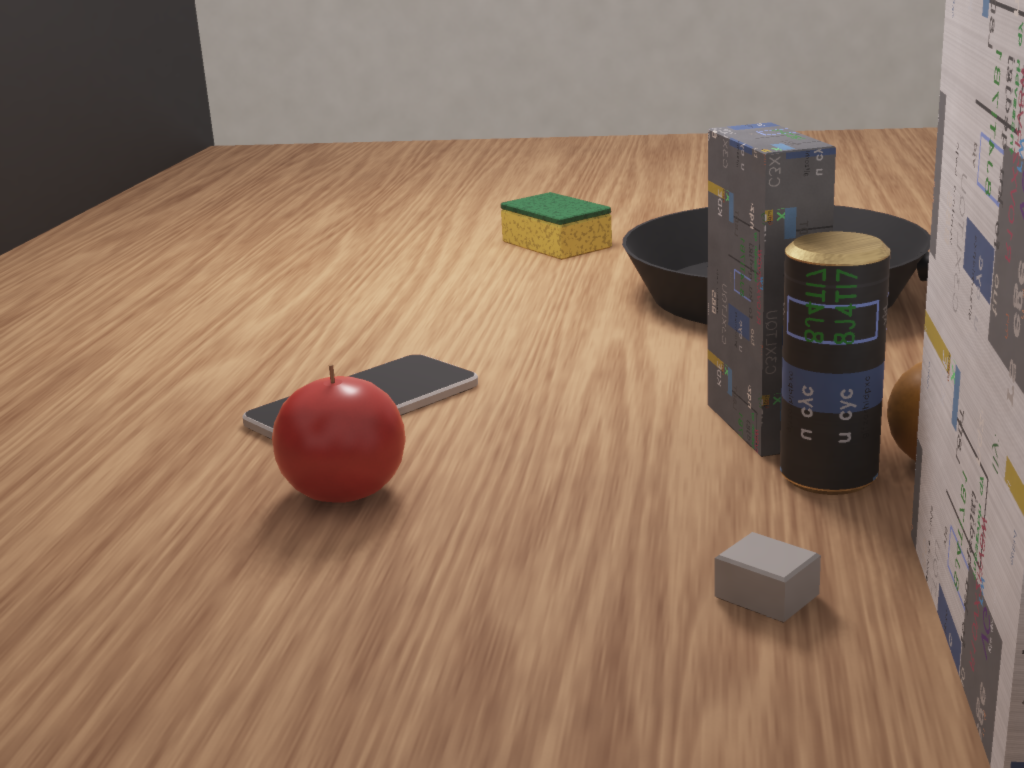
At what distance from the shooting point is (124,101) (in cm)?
154.4

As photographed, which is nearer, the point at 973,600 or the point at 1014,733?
the point at 1014,733

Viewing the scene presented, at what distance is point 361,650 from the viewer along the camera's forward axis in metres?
0.574

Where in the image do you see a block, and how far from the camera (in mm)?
(767, 576), 573 mm

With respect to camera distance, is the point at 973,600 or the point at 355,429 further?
the point at 355,429

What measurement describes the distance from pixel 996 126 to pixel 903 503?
26.9 centimetres

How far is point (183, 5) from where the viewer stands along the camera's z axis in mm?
1709

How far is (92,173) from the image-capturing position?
1.467m

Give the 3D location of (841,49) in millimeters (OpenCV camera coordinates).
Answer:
(797, -809, 3102)

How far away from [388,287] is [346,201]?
13.89 inches

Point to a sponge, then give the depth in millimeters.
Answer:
(556, 225), 1147 millimeters

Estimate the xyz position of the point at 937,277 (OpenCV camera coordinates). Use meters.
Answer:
(0.190, -0.047, 0.572)

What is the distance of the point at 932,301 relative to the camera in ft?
1.915

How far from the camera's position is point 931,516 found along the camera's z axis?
589mm

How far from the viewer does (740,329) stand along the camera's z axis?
29.35 inches

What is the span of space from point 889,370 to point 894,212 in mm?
440

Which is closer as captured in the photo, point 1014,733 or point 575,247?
point 1014,733

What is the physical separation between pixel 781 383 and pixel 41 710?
0.421 meters

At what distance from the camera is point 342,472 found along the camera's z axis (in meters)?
0.681
